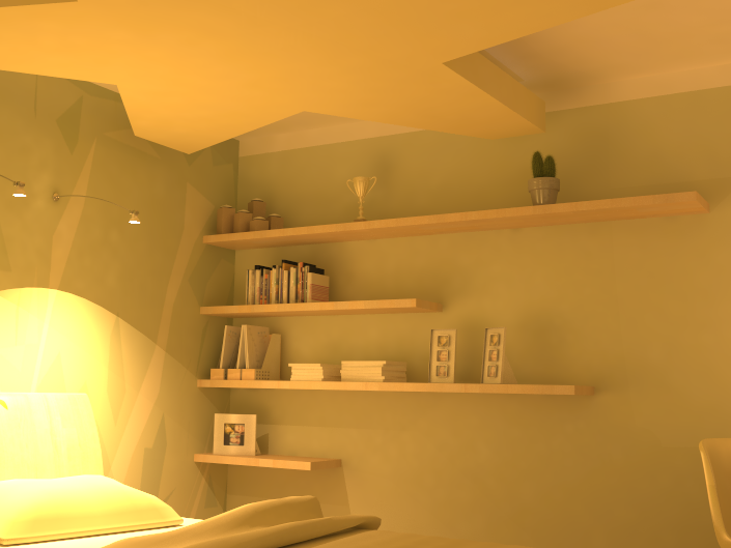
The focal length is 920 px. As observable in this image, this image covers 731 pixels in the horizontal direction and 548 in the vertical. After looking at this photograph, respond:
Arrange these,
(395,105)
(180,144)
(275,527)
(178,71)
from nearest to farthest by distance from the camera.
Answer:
1. (275,527)
2. (178,71)
3. (395,105)
4. (180,144)

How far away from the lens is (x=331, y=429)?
194 inches

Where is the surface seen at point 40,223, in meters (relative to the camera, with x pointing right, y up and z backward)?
(-1.48, 0.23, -4.11)

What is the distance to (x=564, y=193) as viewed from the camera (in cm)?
443

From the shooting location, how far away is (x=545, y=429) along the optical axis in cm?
435

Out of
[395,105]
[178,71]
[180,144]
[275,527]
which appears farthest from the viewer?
[180,144]

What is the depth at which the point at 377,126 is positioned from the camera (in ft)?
16.4

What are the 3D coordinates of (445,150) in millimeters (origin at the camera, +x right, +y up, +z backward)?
(412, 640, -4776)

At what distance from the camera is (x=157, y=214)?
4.80m

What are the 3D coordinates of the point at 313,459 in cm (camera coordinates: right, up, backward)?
(-27, -96, -479)

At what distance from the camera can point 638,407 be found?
13.6 ft

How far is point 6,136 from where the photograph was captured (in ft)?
13.0

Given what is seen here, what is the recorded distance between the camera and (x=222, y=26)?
122 inches

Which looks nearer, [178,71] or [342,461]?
[178,71]

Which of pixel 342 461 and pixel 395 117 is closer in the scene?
pixel 395 117

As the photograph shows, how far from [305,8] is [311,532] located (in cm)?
174

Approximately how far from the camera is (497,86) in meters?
3.89

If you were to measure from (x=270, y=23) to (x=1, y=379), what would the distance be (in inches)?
77.8

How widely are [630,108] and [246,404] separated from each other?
2.59 m

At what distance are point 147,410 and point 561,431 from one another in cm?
205

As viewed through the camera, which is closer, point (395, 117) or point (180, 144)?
point (395, 117)

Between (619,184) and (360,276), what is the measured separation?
1420 millimetres

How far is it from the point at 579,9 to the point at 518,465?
226cm
